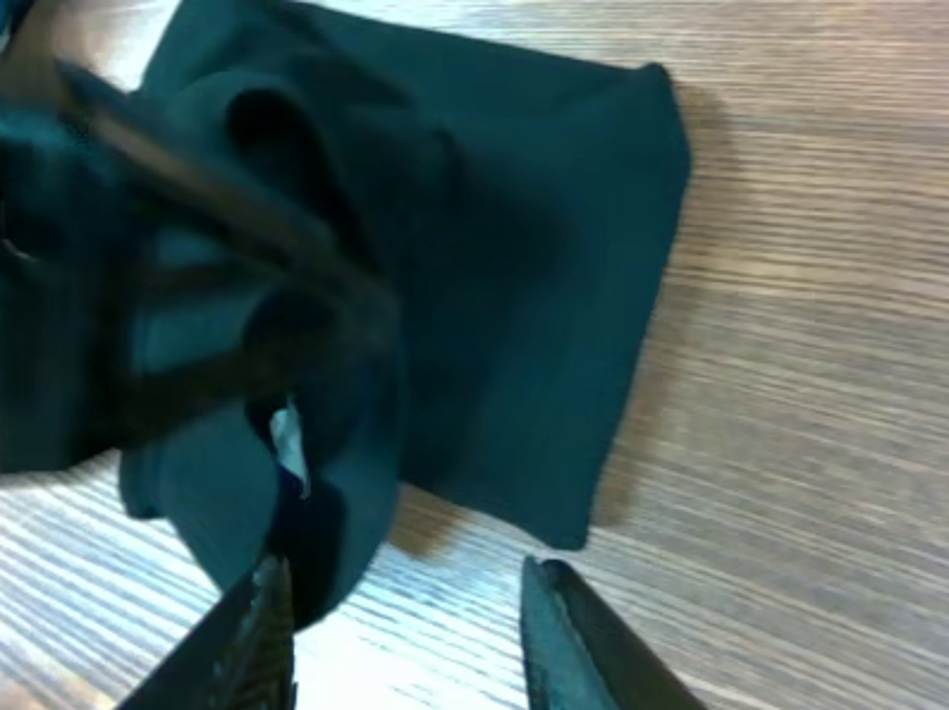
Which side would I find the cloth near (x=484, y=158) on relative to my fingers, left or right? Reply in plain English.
Relative to the gripper, the cloth near (x=484, y=158) is on the right.
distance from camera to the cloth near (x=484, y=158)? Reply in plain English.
From the viewpoint of this photo, the cloth near (x=484, y=158) is 0.263 m away.
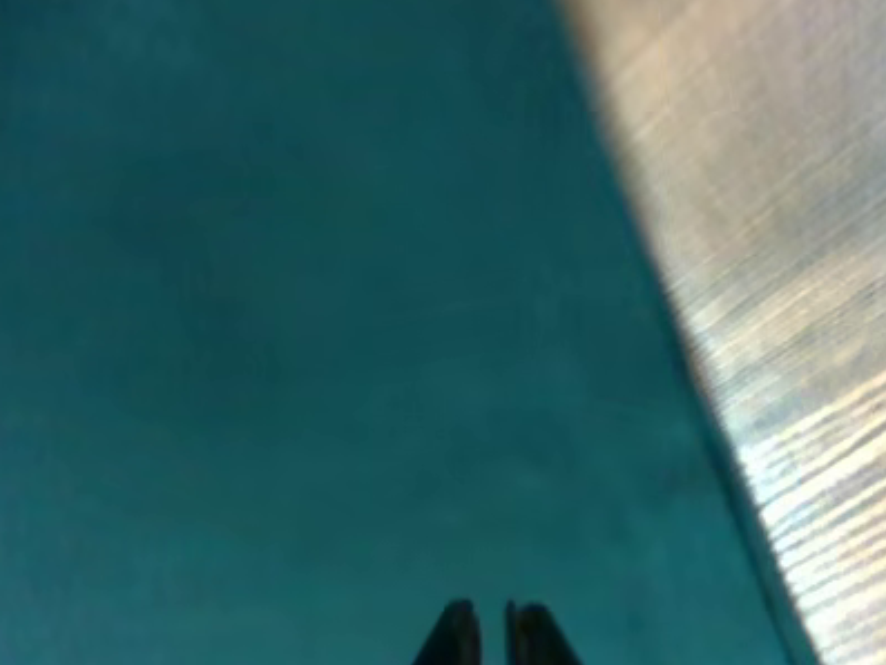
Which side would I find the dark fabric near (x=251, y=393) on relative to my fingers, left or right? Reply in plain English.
Relative to the gripper, the dark fabric near (x=251, y=393) is on the left.
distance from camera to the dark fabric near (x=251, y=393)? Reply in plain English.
From the viewpoint of this photo, the dark fabric near (x=251, y=393) is 0.160 m away.
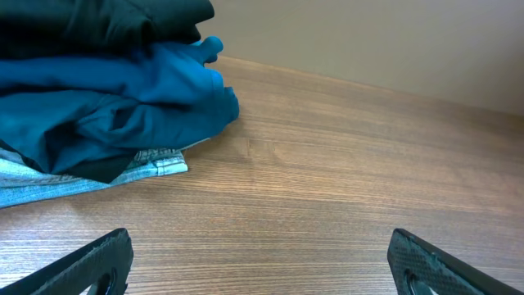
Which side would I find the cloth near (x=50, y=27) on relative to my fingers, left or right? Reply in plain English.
Relative to the gripper, the cloth near (x=50, y=27) is on the left.
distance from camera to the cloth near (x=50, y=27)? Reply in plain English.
From the viewpoint of this photo, the cloth near (x=50, y=27) is 0.193 m away.
